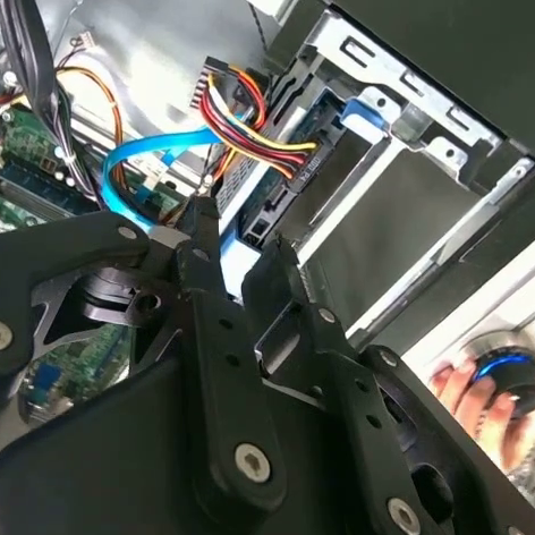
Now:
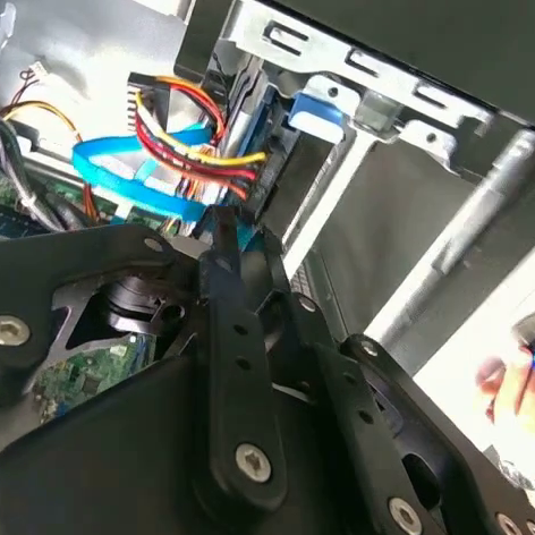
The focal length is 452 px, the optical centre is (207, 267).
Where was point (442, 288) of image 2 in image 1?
[438, 278]
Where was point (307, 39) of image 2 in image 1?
[374, 56]
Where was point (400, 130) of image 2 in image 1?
[424, 144]
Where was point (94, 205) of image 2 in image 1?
[123, 174]
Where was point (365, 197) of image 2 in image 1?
[366, 204]
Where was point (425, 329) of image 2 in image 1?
[418, 312]
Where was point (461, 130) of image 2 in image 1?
[475, 150]
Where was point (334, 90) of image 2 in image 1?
[383, 101]
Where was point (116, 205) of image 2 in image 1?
[145, 176]
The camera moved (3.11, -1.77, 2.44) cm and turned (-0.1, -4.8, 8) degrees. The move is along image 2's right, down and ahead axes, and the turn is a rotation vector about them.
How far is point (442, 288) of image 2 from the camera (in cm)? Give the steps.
Match in image 1: (438, 278)
Lens distortion: small
Without the rotation = (438, 278) rotated by (0.1, 4.8, -8) degrees = (487, 241)
Parallax in y = 241 - 288 = -47 px
Pixels from centre = 241 - 267 = -26 px
Depth = (focal length * move down - pixels from centre * move ahead) / parallax = (452 * (-1.77) - (-26) * 2.44) / (-47) = (-800.04 - (-63.44)) / (-47) = -736.6 / (-47) = 15.7 cm
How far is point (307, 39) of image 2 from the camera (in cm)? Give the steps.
Match in image 1: (374, 56)
Lens distortion: small
Without the rotation = (374, 56) rotated by (0.1, 4.8, -8) degrees = (386, 24)
Parallax in x = 386 - 307 = 79 px
Pixels from centre = 386 - 207 = 179 px
Depth = (focal length * move right - pixels from centre * move ahead) / parallax = (452 * 3.11 - 179 * 2.44) / 79 = (1405.72 - 436.76) / 79 = 968.96 / 79 = 12.3 cm
